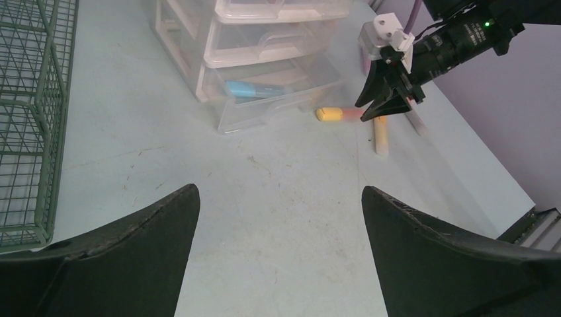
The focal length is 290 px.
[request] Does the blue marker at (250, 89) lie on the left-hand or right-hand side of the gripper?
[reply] Confirmed: left.
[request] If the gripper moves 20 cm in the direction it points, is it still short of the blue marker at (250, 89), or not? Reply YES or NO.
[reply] YES.
